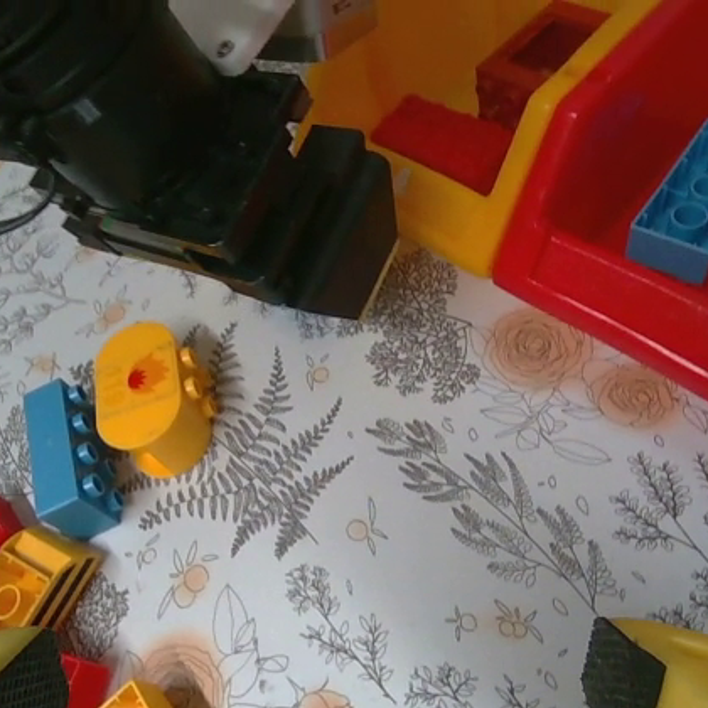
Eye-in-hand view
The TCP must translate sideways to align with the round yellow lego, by 6.6 cm left.
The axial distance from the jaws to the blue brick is 16.6 cm.
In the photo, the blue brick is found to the left of the gripper.
